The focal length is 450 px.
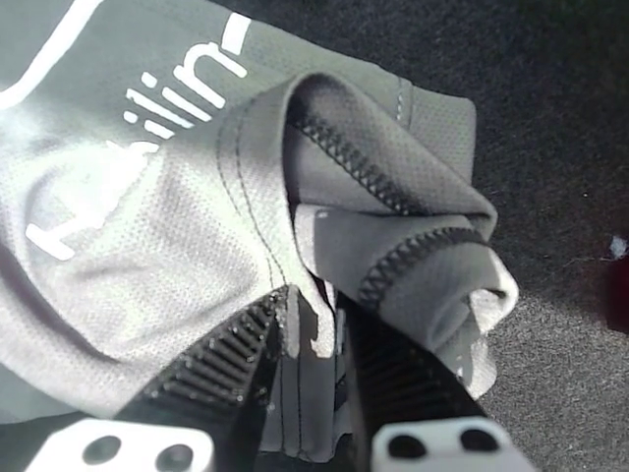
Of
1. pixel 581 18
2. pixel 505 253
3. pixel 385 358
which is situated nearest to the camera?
pixel 385 358

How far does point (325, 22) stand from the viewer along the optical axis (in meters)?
0.130

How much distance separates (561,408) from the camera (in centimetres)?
19.1

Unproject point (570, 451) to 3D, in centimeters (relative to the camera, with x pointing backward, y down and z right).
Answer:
(-20.3, 10.1, 11.9)

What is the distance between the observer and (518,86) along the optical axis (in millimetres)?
134

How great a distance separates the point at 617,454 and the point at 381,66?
0.669 ft

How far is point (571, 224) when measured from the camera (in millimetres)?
153

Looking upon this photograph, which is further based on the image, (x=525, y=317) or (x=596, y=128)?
(x=525, y=317)

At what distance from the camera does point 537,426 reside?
0.197 metres

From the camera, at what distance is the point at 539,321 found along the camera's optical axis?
0.563ft

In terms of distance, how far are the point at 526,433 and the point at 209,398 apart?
17.1 cm

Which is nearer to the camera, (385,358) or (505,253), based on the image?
(385,358)

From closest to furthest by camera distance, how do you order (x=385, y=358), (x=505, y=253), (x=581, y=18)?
(x=385, y=358)
(x=581, y=18)
(x=505, y=253)

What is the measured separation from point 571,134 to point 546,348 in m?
0.086

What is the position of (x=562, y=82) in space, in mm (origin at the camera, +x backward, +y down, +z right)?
(-133, -44, 75)

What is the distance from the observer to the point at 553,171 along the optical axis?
0.145 meters

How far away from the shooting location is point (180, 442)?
0.239 ft

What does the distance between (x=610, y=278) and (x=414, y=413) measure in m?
0.120

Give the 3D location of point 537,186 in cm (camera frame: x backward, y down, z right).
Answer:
(-14.8, -1.4, 7.5)

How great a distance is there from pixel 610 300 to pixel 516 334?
0.035 m

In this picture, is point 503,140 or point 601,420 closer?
point 503,140

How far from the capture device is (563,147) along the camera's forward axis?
0.142 m
